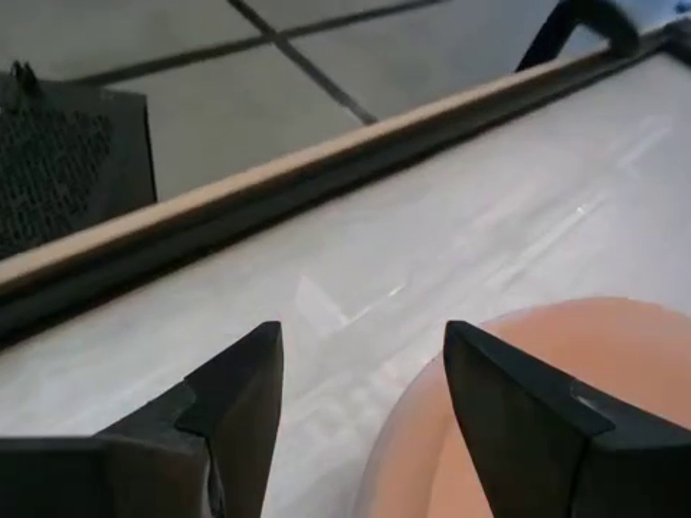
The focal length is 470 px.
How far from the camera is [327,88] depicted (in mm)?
1817

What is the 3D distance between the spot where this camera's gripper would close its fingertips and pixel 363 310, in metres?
0.111

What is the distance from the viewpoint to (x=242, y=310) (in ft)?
0.671

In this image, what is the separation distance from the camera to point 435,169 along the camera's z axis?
310mm

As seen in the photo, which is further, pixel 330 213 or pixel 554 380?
pixel 330 213

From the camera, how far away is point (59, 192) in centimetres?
50.6

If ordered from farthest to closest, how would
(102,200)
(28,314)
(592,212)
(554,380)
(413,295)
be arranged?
1. (102,200)
2. (592,212)
3. (413,295)
4. (28,314)
5. (554,380)

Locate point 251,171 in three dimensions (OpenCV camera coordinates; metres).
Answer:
(-0.052, -0.047, 0.252)

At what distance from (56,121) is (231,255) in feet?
1.657

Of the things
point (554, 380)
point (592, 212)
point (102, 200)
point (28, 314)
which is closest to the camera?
point (554, 380)

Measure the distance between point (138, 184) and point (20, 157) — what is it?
5.49 inches

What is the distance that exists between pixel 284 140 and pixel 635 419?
157.4cm

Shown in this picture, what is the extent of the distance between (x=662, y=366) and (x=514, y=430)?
0.110 m

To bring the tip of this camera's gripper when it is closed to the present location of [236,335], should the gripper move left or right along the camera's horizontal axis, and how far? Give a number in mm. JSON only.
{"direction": "left", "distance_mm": 51}

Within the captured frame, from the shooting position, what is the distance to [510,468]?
0.079 m

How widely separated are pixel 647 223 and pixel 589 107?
14.9 cm

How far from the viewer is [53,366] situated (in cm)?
17.0

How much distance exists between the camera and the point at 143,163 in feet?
1.869

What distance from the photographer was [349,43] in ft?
6.798

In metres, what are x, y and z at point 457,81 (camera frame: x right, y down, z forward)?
(0.487, -0.781, 2.077)

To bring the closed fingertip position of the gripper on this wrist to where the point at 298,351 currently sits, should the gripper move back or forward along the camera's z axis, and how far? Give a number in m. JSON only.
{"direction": "forward", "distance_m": 0.089}

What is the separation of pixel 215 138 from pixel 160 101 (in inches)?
9.88

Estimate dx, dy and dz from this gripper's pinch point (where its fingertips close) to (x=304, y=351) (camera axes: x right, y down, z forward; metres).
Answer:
(-0.022, 0.020, 0.089)

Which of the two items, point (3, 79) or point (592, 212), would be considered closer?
point (592, 212)

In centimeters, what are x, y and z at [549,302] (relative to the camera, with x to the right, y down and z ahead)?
(10.8, 2.3, 25.2)

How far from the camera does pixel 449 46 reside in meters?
2.289

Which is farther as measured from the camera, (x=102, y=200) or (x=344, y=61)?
(x=344, y=61)
